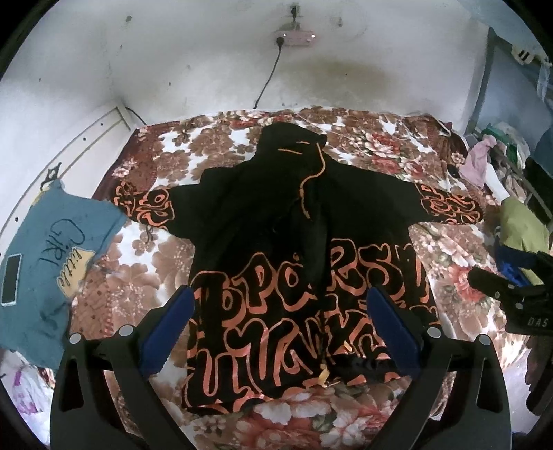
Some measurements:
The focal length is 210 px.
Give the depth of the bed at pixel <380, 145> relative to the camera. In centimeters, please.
85.5cm
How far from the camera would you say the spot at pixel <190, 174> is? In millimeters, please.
719mm
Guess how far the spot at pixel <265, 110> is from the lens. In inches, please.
38.4in
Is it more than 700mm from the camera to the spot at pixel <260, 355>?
No
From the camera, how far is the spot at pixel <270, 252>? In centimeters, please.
46.5cm
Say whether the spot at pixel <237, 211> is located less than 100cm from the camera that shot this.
Yes
